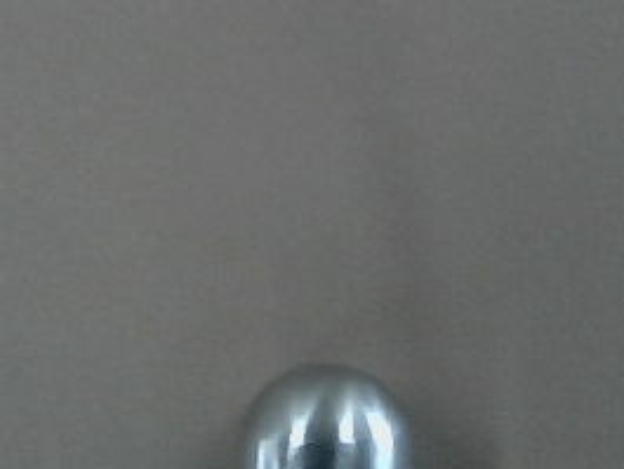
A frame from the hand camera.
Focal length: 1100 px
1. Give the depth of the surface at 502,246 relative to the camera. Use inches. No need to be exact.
7 inches
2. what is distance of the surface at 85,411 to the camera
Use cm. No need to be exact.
17 centimeters
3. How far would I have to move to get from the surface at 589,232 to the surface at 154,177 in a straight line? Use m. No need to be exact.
0.07 meters
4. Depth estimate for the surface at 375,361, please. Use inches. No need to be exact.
7 inches
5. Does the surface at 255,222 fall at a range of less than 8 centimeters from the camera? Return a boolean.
false
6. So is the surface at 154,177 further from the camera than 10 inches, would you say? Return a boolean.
false
